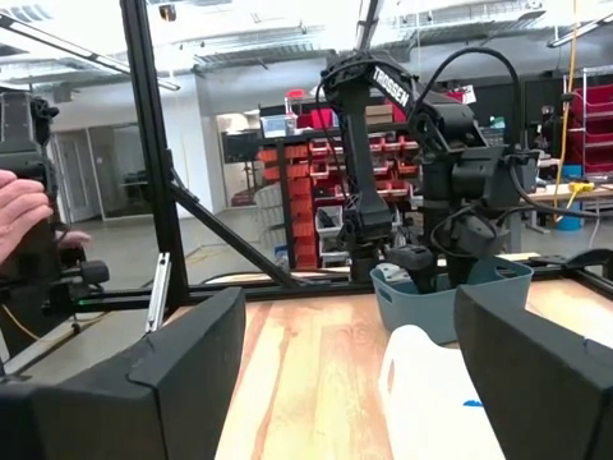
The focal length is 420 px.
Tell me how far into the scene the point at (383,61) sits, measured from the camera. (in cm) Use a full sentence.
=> In this image, the depth of the point at (383,61) is roughly 65.4 cm.
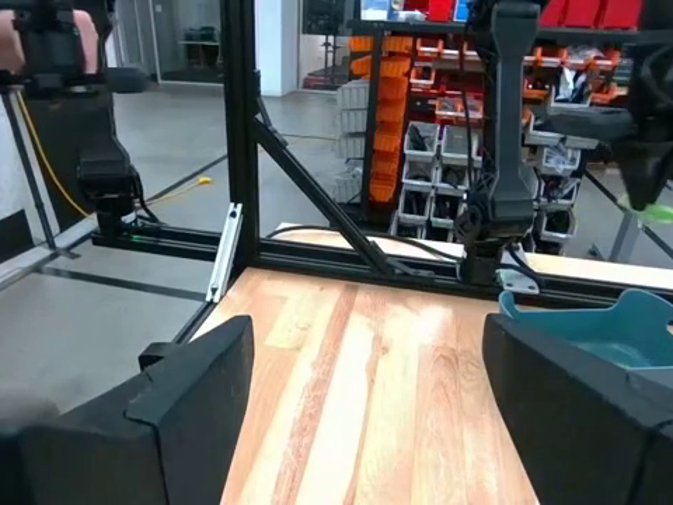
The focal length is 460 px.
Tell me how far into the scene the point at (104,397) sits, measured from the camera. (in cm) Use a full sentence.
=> In this image, the depth of the point at (104,397) is roughly 6.5 cm.
